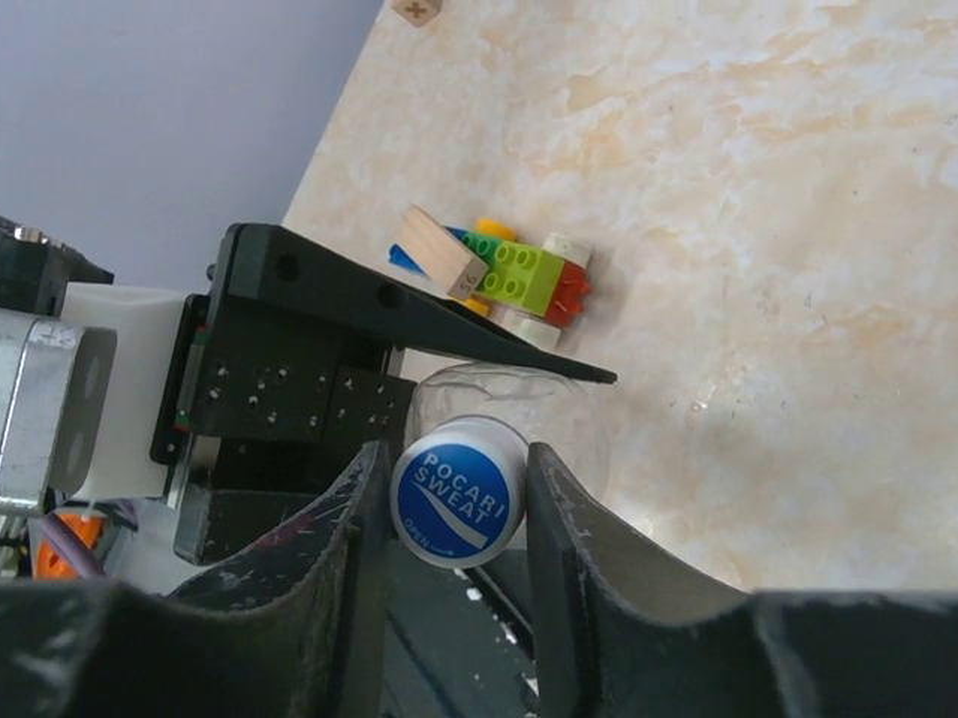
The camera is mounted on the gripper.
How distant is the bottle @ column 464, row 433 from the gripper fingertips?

That's about 1.7 cm.

